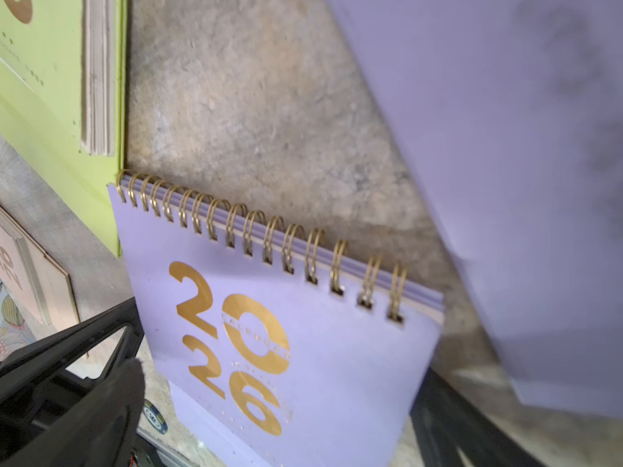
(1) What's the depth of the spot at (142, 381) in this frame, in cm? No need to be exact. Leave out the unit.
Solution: 8
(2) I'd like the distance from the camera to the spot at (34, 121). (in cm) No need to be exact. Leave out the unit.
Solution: 14
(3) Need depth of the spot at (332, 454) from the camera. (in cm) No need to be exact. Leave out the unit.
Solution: 12
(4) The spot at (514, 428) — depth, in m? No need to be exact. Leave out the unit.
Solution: 0.10
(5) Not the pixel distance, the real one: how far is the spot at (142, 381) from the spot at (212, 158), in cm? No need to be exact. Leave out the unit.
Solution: 8
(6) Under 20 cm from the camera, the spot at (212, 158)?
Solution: Yes
